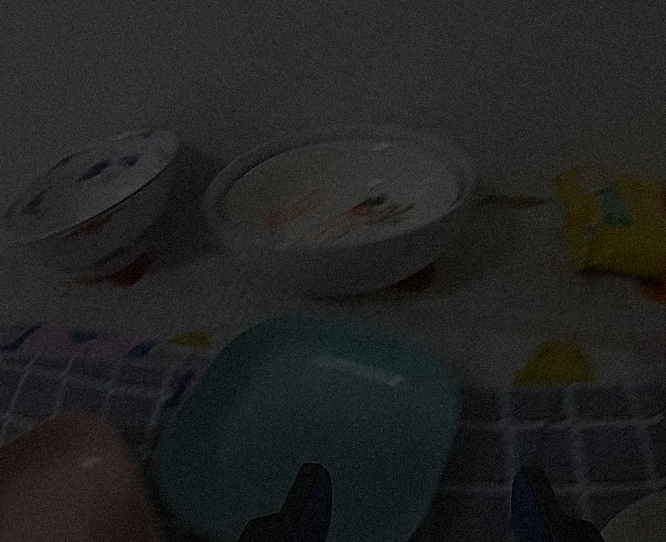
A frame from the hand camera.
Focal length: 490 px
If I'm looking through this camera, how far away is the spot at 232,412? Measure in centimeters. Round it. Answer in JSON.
{"result_cm": 27}

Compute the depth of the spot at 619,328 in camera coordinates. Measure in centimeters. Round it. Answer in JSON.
{"result_cm": 30}

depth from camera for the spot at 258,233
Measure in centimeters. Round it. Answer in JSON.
{"result_cm": 38}

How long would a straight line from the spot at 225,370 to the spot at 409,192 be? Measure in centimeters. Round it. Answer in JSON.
{"result_cm": 22}

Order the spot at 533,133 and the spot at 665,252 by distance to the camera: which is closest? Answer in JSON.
{"result": "spot at 665,252"}

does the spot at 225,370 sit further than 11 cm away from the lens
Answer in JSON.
{"result": true}

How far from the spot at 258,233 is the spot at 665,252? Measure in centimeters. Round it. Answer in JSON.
{"result_cm": 32}

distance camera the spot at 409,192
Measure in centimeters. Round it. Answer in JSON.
{"result_cm": 41}

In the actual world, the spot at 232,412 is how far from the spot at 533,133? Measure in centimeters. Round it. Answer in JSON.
{"result_cm": 35}

